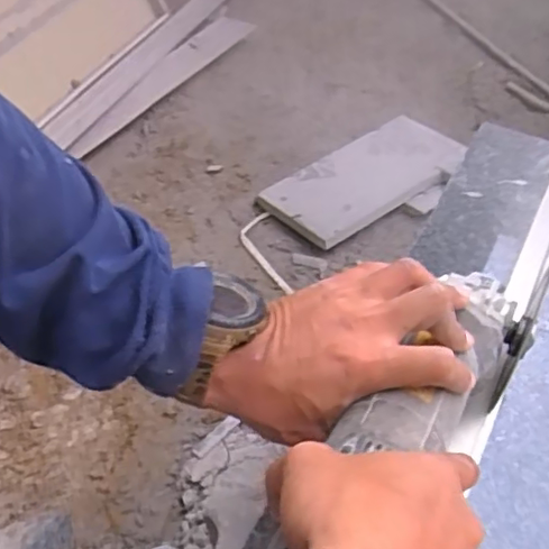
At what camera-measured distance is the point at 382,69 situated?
1157mm

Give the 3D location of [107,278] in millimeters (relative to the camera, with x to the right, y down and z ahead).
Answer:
(-78, 2, 316)

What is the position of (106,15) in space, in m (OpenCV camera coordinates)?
(-0.276, -0.425, 1.124)

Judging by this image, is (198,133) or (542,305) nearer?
(542,305)

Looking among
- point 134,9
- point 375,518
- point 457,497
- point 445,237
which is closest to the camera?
point 375,518

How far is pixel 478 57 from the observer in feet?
3.912

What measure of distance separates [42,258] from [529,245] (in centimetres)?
40.2

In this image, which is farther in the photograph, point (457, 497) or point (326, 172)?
point (326, 172)

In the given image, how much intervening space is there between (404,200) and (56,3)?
0.631 m

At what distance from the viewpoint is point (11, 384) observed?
28.31 inches

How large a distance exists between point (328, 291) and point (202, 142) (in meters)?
0.691

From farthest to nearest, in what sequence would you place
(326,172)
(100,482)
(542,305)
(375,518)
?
(326,172) > (100,482) > (542,305) > (375,518)

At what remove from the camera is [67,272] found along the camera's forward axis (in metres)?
0.306

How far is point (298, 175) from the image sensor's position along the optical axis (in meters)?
0.941

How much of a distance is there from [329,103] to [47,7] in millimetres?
459

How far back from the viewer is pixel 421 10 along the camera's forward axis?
1.307 metres

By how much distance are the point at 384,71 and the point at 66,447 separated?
813 millimetres

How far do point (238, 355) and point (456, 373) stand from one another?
113 mm

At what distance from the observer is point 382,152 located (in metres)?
0.957

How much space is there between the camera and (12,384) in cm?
71.9

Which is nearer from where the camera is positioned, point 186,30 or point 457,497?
point 457,497

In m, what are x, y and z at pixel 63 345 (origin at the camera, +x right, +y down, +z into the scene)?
(-0.103, 0.035, 0.328)

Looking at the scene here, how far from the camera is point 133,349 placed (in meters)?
0.327
